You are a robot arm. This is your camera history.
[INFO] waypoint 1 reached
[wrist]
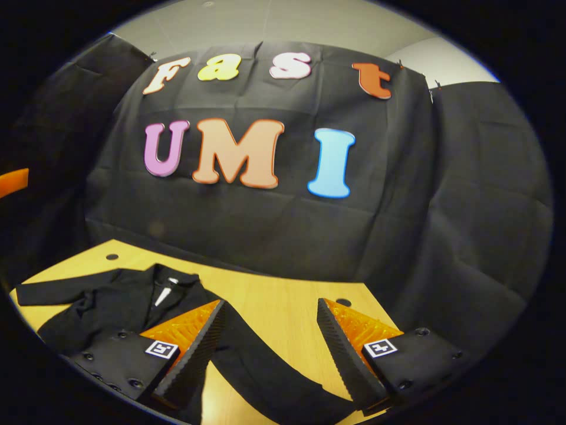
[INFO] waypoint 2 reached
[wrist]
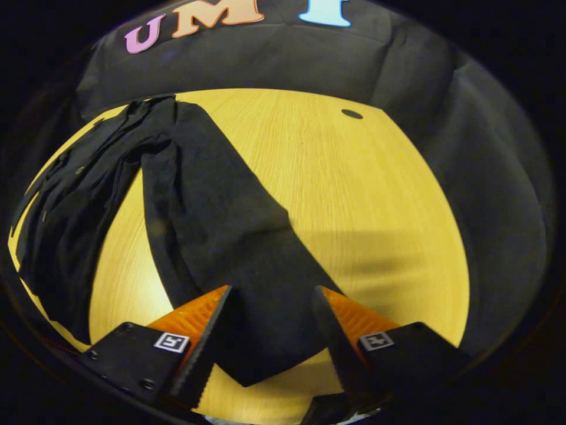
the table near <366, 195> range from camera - 9.4 inches
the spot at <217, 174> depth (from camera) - 9.2 inches
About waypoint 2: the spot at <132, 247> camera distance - 6.2 inches
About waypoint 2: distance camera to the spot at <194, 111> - 13.7 inches
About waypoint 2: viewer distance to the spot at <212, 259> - 6.5 inches
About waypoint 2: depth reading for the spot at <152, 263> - 6.1 inches
